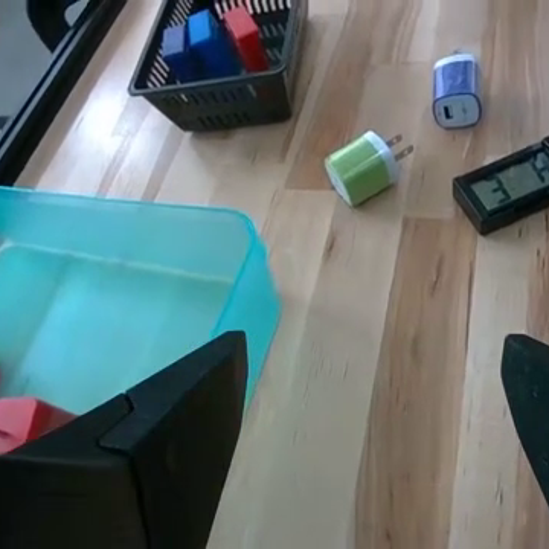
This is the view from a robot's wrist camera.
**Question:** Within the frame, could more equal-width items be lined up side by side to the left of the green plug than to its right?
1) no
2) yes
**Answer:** 2

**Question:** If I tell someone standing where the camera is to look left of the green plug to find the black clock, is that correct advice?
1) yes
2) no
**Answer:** 2

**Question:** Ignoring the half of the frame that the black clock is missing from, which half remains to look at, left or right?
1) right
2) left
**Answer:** 1

